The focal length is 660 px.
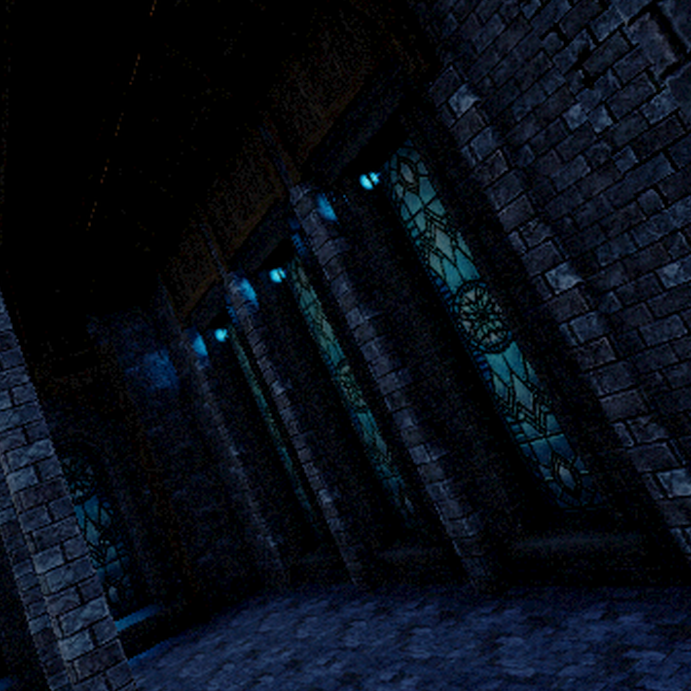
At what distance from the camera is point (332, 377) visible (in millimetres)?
10812

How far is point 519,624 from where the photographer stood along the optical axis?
7310 millimetres

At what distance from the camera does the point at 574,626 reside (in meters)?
6.76

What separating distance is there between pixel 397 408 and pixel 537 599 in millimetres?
2610

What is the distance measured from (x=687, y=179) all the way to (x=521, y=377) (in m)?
2.96

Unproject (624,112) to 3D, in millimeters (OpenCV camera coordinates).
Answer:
(2116, -1852, 5516)

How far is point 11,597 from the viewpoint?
12207 mm

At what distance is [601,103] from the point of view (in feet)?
18.5

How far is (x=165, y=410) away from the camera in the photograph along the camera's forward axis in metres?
14.9

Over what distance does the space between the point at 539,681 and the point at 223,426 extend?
894cm

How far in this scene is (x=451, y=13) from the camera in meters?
6.40

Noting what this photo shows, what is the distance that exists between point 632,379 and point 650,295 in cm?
77

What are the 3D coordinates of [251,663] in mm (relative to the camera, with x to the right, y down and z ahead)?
(-1412, 4494, 9530)

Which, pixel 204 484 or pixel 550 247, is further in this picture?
pixel 204 484

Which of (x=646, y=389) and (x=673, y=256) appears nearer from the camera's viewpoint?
(x=673, y=256)

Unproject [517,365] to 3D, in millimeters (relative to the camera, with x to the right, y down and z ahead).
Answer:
(1814, 185, 7762)

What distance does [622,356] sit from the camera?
618 cm

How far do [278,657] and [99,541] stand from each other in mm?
6150

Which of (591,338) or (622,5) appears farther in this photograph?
(591,338)

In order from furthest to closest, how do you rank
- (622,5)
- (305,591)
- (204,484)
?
(204,484)
(305,591)
(622,5)

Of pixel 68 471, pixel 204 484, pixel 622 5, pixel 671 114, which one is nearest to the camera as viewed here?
pixel 622 5

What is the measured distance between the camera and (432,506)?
9355 mm

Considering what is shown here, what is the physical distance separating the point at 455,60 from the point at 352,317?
3.59m
